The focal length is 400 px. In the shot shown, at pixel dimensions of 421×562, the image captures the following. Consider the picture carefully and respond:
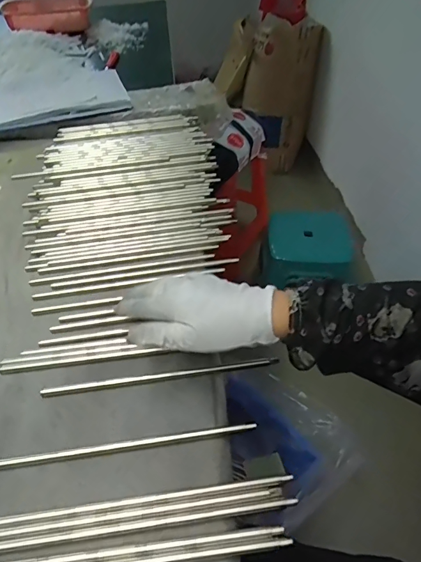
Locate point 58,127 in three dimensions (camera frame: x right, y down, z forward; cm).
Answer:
(-28.8, -29.0, 73.0)

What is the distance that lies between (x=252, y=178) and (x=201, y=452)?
4.570 feet

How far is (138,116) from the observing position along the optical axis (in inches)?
29.11

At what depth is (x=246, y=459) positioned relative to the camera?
1056 mm

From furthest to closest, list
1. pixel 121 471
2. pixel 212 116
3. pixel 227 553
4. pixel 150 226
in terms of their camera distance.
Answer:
1. pixel 212 116
2. pixel 150 226
3. pixel 121 471
4. pixel 227 553

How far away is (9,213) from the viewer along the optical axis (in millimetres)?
567

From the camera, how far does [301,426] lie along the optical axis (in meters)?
0.991

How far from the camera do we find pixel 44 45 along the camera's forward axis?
1100 mm

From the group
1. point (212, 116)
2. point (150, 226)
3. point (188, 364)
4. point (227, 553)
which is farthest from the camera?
point (212, 116)

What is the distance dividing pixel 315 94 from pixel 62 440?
78.48 inches

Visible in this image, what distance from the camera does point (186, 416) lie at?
1.169 feet

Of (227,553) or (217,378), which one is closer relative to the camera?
(227,553)

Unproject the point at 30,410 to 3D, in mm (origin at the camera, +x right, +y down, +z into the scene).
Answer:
(-165, 118, 358)

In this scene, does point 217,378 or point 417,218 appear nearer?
point 217,378

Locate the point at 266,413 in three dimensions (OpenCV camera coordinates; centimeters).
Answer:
(13.8, 33.4, 102.4)

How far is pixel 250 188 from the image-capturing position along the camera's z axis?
5.416ft

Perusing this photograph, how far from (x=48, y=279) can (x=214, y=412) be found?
0.850 feet

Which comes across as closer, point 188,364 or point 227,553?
point 227,553

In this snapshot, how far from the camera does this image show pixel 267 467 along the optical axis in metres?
1.021

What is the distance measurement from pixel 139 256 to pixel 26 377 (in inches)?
7.66

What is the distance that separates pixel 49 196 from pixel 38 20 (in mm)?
1061

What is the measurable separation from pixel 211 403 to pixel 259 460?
30.59 inches

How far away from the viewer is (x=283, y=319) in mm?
324
